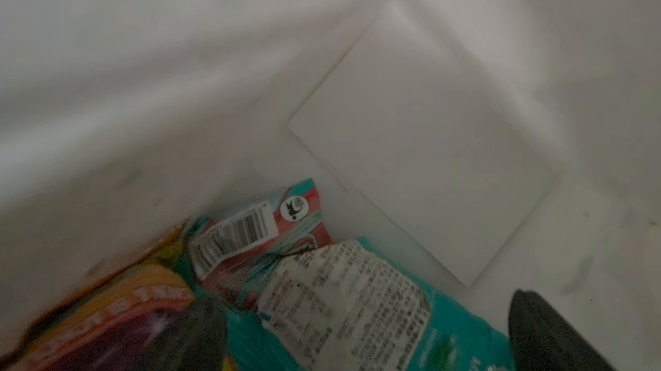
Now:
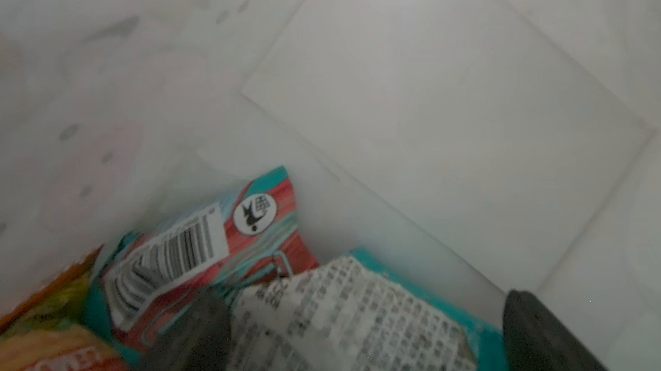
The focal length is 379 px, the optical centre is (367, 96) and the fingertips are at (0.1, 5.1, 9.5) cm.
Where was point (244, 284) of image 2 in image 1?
[287, 253]
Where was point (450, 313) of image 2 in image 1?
[416, 281]
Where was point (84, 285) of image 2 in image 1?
[179, 247]
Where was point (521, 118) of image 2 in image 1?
[473, 161]
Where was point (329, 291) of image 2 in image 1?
[340, 259]
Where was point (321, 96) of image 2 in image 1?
[340, 133]
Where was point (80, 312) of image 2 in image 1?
[175, 264]
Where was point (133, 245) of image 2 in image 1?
[207, 226]
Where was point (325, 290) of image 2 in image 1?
[338, 258]
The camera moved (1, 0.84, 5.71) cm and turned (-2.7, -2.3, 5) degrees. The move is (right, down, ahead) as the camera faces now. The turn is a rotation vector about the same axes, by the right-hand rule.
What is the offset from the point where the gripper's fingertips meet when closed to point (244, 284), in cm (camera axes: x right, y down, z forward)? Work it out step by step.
Match in image 1: (287, 253)
Lens distortion: small
Without the rotation = (287, 253) rotated by (2.7, 2.3, -5) degrees = (317, 237)
Disparity in x = 317 - 244 = 73 px
Pixels from centre = 317 - 367 = -50 px
Depth = (focal length * move right - pixels from centre * move ahead) / disparity = (379 * 1 - (-50) * 5.71) / 73 = (379 - (-285.5)) / 73 = 664.5 / 73 = 9.1 cm
Right of the camera ≈ -2.9 cm
Down from the camera ≈ 4.2 cm
From the fingertips = (right, down, depth) - fingertips = (-2.9, 4.2, 9.1) - (0.1, 5.1, 9.5) = (-3.0, -0.9, -0.4) cm
Is that point where the fingertips would close? maybe
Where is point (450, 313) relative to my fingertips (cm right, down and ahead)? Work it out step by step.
Match in image 1: (416, 281)
Lens distortion: small
Without the rotation = (416, 281) rotated by (2.7, 2.3, -5) degrees = (445, 255)
Disparity in y = 255 - 313 = -58 px
Pixels from centre = 255 - 96 = 159 px
Depth = (focal length * move down - pixels from centre * move ahead) / disparity = (379 * 0.84 - 159 * 5.71) / (-58) = (318.36 - 907.89) / (-58) = -589.53 / (-58) = 10.2 cm
Right of the camera ≈ 2.3 cm
Down from the camera ≈ 5.5 cm
From the fingertips = (right, down, depth) - fingertips = (2.3, 5.5, 10.2) - (0.1, 5.1, 9.5) = (2.2, 0.4, 0.7) cm
Is that point where the fingertips would close? maybe
